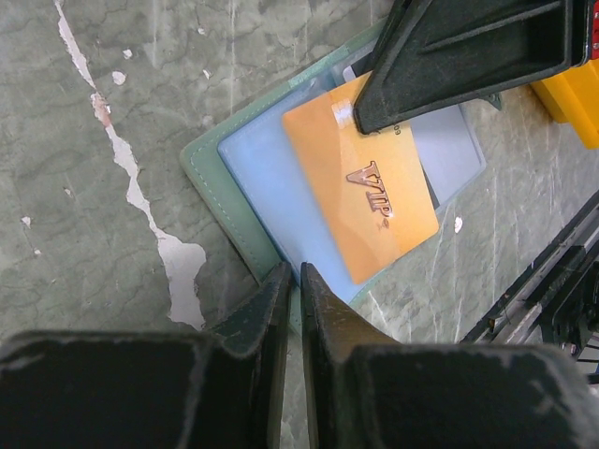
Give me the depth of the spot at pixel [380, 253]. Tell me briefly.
Roughly 0.171 m from the viewpoint.

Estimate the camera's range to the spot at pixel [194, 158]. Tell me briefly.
About 0.126 m from the camera.

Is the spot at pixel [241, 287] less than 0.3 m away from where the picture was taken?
Yes

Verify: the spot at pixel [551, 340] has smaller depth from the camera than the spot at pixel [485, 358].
No

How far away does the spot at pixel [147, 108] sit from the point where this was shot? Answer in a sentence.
It's about 0.123 m away.

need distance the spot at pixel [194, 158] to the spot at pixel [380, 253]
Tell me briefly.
Estimated: 0.094 m.

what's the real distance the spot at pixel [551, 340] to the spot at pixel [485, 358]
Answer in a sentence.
It comes to 0.349 m.

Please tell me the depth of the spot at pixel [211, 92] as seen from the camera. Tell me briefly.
Roughly 0.136 m.

